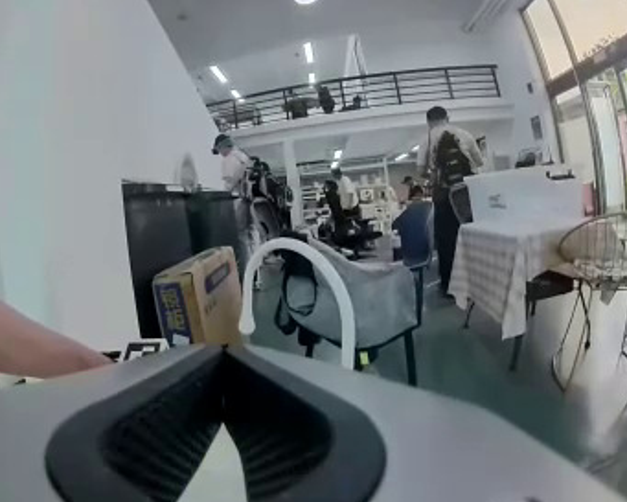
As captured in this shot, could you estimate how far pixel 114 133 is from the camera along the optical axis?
1.761 ft

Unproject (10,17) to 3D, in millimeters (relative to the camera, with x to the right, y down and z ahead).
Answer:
(-677, -551, 250)

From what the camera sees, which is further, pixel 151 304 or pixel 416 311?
pixel 416 311

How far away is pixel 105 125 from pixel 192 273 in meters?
0.55

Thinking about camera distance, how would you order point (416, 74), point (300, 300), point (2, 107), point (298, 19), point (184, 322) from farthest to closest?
point (416, 74)
point (298, 19)
point (300, 300)
point (184, 322)
point (2, 107)

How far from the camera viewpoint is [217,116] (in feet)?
18.26

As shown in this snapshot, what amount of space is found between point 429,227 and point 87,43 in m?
1.99

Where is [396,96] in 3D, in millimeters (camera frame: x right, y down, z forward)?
(1985, -3293, 5739)

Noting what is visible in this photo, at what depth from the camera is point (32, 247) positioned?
0.38m

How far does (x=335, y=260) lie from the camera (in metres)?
1.02

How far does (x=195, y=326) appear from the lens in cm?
89.0

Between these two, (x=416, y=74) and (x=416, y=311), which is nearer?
(x=416, y=311)

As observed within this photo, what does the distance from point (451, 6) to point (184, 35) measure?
5.94 metres

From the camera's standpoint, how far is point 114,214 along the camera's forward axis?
0.56 meters

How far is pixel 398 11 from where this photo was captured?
15.941 feet

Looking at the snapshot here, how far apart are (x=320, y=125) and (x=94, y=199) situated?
5.77m

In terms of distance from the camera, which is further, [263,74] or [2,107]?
[263,74]

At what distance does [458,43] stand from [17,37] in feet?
26.76

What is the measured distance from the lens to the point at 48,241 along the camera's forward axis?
0.38 m

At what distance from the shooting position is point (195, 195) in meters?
1.38

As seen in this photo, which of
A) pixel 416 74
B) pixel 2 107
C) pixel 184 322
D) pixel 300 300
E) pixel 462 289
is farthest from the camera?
pixel 416 74

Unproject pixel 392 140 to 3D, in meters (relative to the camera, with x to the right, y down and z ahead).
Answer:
(1.884, -2.429, 6.192)

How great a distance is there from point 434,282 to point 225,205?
2.29 m
